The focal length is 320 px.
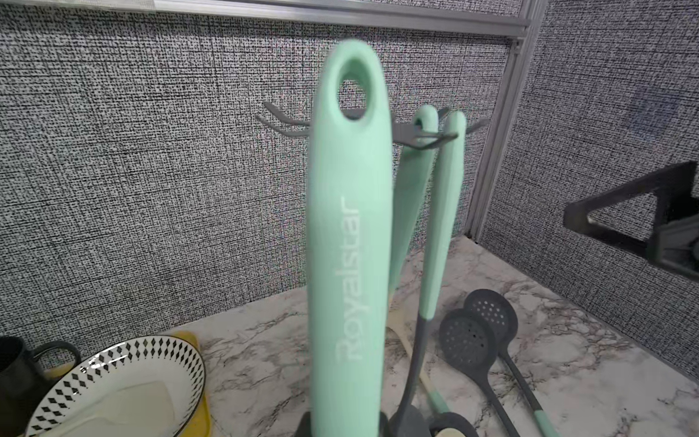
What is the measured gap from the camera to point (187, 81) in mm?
461

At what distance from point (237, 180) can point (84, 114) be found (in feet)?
0.712

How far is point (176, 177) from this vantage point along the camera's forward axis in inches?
19.64

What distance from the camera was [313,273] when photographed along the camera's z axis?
0.201 feet

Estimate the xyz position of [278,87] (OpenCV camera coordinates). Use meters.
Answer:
(-0.116, -0.197, 0.531)

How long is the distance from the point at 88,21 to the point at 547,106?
81.5 centimetres

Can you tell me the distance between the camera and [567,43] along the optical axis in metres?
0.678

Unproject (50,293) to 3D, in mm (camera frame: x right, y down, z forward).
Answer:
(-462, 109, 463)

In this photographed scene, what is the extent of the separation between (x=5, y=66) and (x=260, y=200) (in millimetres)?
349

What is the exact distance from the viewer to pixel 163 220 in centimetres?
50.9

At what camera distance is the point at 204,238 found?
0.553m

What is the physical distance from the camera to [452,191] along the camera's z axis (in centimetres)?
15.0

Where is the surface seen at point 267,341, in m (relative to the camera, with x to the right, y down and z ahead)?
(-0.143, 0.201, 0.529)

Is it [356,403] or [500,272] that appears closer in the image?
[356,403]

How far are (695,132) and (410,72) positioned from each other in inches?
18.50

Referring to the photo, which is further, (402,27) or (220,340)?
(402,27)

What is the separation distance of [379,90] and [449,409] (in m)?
0.484

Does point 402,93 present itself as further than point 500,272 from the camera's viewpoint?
No

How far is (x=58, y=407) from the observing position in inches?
15.08

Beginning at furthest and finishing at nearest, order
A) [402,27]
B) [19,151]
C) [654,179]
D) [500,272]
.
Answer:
[500,272] > [402,27] > [19,151] > [654,179]

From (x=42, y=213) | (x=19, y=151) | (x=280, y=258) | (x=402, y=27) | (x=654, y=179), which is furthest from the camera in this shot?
(x=280, y=258)

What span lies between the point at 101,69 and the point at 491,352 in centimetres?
68.6

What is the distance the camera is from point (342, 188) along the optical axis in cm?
5.8
